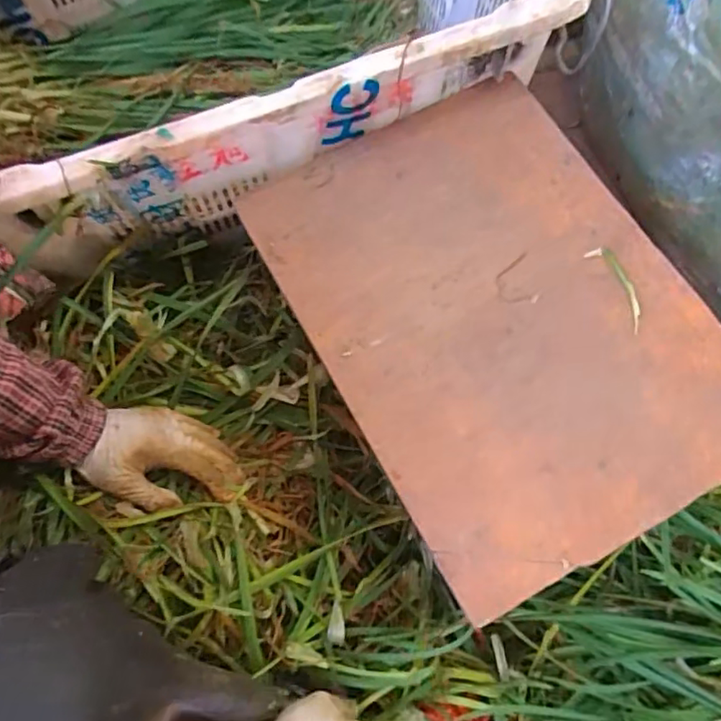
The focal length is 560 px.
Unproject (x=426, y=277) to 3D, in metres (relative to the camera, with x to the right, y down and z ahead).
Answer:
(0.062, -0.077, 0.532)

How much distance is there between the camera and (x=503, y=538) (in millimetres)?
446

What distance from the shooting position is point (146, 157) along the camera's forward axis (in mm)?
491

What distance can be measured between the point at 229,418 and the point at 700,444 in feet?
1.473

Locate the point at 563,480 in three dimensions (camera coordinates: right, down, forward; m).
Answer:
(0.168, 0.100, 0.461)

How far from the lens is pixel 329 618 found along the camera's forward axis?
0.521m

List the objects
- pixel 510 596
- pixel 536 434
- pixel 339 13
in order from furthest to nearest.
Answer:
pixel 339 13 > pixel 536 434 > pixel 510 596

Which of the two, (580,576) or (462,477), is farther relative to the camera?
(580,576)

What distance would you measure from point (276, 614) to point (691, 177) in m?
0.648

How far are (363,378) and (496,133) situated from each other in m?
0.303

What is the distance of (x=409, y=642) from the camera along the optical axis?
1.726 ft

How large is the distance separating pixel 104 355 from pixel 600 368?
19.09 inches

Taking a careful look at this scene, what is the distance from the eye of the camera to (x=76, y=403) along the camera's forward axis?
19.20 inches

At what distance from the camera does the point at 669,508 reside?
17.62 inches

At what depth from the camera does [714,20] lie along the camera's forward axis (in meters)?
0.539

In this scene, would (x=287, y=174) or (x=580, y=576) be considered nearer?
(x=287, y=174)

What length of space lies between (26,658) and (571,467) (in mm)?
394

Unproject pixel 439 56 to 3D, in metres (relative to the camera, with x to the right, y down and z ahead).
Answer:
(0.072, -0.276, 0.526)

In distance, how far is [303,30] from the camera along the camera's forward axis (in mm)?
839

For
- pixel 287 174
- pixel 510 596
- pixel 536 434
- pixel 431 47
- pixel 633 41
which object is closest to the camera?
pixel 510 596

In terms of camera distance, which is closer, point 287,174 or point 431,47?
point 431,47

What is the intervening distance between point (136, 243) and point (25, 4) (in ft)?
1.336

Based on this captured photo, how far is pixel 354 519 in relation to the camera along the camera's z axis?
59.5 centimetres
